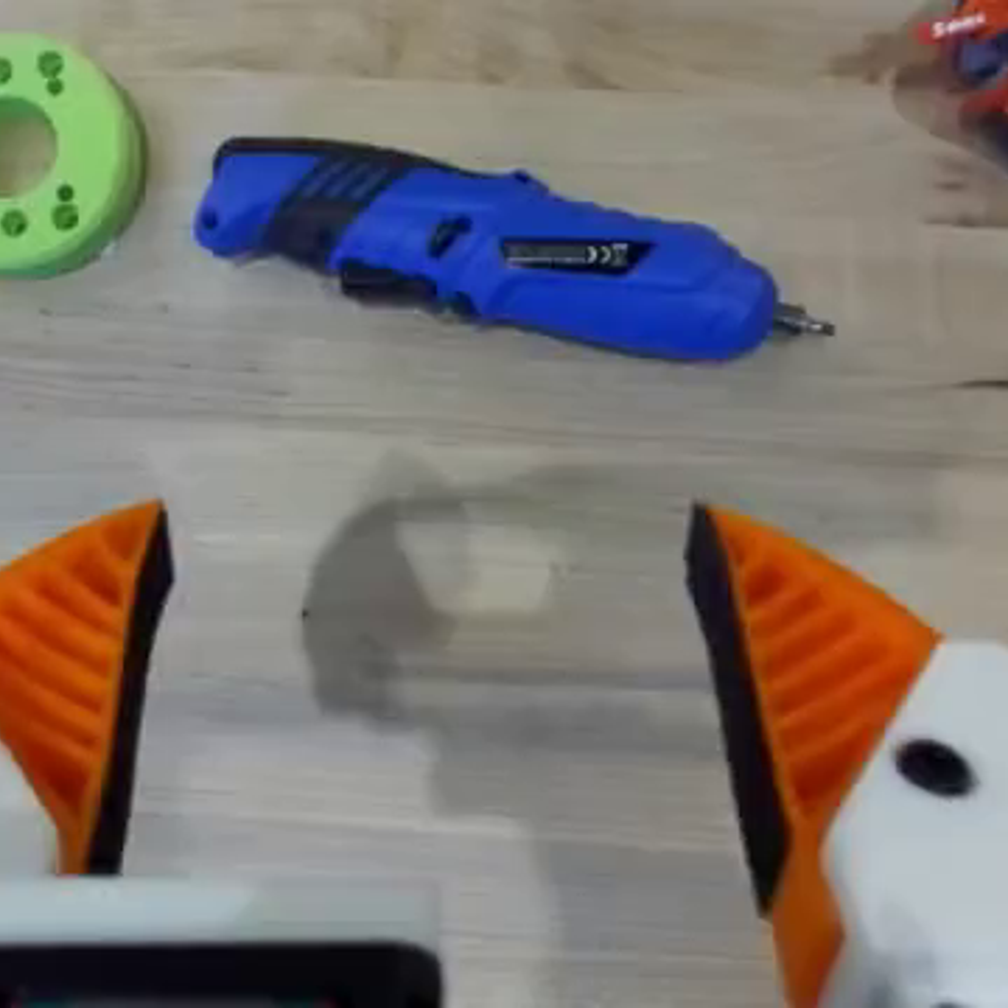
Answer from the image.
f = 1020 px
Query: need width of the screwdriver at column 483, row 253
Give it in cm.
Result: ~5.2 centimetres
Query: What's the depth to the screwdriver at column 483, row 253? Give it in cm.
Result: ~34.4 centimetres
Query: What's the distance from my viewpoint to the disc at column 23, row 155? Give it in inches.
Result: ~15.4 inches
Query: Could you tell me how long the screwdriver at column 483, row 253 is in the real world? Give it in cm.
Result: ~21.8 centimetres
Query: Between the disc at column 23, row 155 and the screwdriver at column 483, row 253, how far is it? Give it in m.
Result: ~0.186 metres
